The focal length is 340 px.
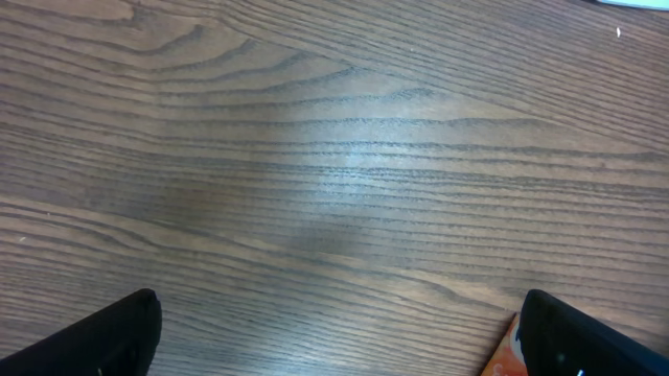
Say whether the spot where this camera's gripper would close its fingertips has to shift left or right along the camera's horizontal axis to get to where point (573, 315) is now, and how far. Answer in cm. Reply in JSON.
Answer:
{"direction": "right", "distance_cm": 5.3}

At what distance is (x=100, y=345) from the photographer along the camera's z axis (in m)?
0.07

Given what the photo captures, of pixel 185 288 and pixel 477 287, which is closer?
pixel 185 288

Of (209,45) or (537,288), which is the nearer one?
(209,45)

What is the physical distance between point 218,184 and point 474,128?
0.17 meters

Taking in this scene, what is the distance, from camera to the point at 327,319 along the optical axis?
0.22 metres

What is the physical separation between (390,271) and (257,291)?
87 millimetres

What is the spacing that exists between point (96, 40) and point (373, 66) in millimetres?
163

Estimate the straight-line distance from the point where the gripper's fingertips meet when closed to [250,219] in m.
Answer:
0.13

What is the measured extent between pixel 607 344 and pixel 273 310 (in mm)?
184

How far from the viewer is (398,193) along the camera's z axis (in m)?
0.22

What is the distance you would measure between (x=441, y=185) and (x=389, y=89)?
0.07 metres

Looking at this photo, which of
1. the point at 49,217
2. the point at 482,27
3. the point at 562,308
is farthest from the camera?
the point at 482,27

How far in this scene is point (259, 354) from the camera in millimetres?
216

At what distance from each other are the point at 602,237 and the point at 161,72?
0.32 metres

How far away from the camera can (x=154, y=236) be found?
0.667ft

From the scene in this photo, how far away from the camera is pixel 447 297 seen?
23.1cm

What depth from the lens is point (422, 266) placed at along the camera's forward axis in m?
0.23

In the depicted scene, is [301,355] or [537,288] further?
[537,288]

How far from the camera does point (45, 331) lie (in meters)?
0.20

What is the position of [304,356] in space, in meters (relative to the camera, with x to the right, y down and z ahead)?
(-0.020, 0.110, 0.220)

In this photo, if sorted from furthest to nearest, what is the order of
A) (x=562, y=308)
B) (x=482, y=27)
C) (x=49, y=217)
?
(x=482, y=27) → (x=49, y=217) → (x=562, y=308)

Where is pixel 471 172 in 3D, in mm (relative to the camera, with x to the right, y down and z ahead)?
(92, -11, 228)

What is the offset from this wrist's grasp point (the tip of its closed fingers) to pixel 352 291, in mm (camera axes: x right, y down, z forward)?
(12, 34, 127)

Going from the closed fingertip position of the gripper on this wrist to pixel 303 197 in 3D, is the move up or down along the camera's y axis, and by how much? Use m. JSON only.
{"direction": "up", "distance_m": 0.028}

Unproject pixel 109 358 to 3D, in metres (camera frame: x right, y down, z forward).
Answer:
(-0.046, 0.035, 0.068)

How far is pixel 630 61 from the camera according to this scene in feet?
0.79
